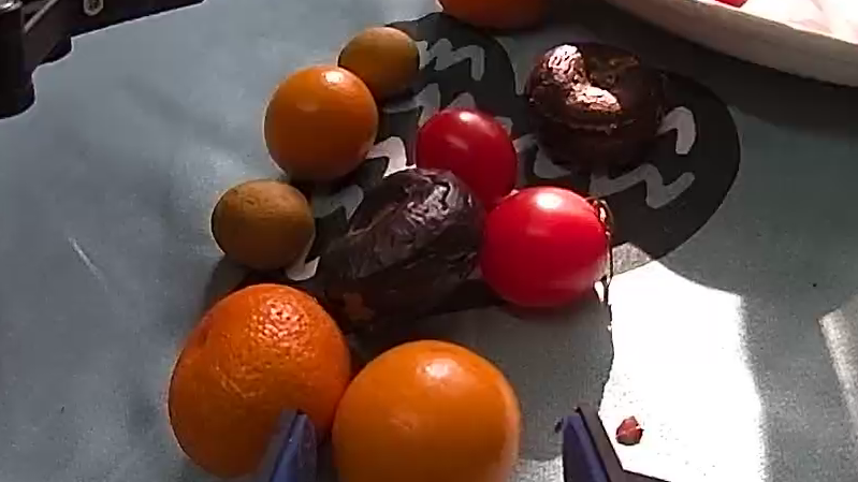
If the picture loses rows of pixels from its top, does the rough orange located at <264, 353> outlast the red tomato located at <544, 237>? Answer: yes
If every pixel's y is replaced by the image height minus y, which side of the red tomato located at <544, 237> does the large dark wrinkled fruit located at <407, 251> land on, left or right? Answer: left
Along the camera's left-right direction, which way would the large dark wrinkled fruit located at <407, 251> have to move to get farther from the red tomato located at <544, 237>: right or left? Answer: left
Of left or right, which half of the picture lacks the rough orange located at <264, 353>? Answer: right
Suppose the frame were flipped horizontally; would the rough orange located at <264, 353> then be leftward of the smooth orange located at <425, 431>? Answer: no
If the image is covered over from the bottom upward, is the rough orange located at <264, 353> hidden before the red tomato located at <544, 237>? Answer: yes
